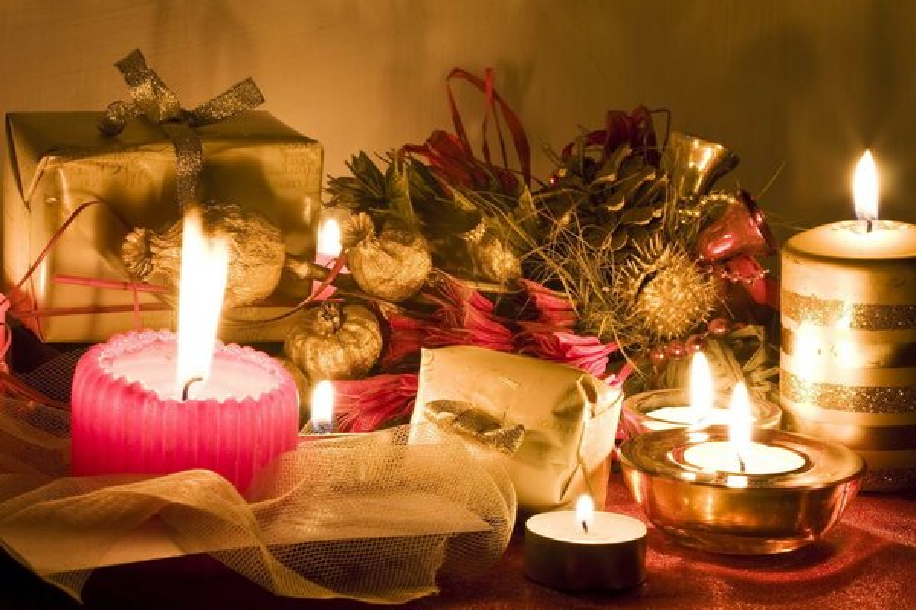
> How far is the dried floral arrangement from me, looking through this camera?
A. 885 mm B. 612 mm
A. 885 mm
> How big is the depth gap between the gold gift ribbon bow at 174,116 and the pink candle at 183,391?
A. 39 mm B. 79 mm C. 161 mm
C. 161 mm
> is the gold pumpkin ornament at 243,252 closer than 580 mm to the camera
A. No B. Yes
A. No
> Next, the distance between the gold pumpkin ornament at 243,252 and the pink candle at 183,391.
A. 119 mm B. 203 mm C. 70 mm D. 345 mm
A. 119 mm
> Tell me which of the glass candle holder bowl at 741,496 and the point at 493,46 is more distant from the lens.
A. the glass candle holder bowl at 741,496 B. the point at 493,46
B. the point at 493,46
